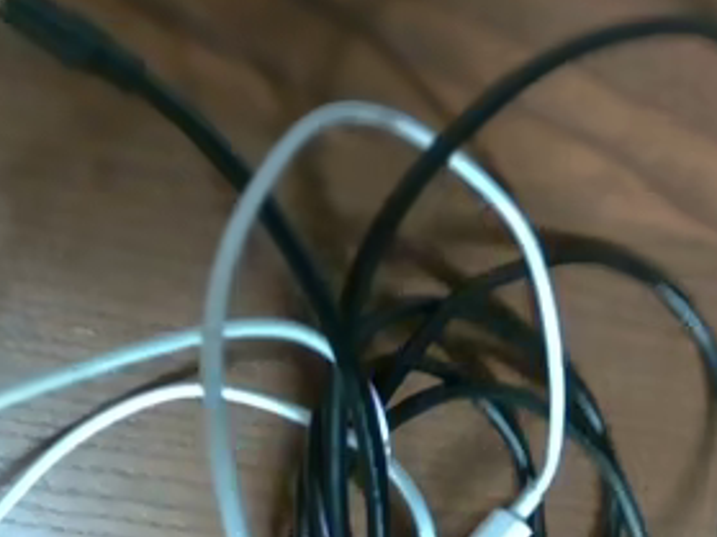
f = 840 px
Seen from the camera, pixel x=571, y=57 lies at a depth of 21.2 cm.
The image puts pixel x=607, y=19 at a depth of 21.4 cm.
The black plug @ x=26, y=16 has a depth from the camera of 16.4 cm.
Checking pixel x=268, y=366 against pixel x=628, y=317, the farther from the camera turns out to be pixel x=628, y=317.
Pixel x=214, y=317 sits 18.2 cm from the camera.
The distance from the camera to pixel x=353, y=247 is 19.5 cm.
